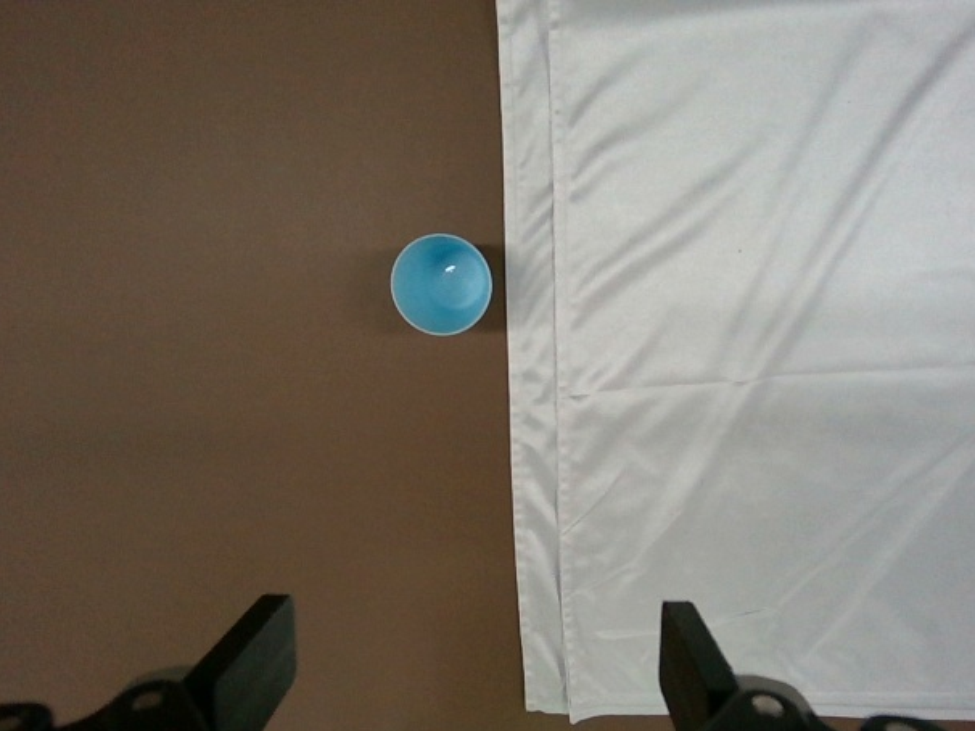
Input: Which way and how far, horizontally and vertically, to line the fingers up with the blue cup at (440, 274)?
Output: Left: 0.06 m, up: 0.13 m.
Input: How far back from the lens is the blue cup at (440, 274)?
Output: 0.55 m.
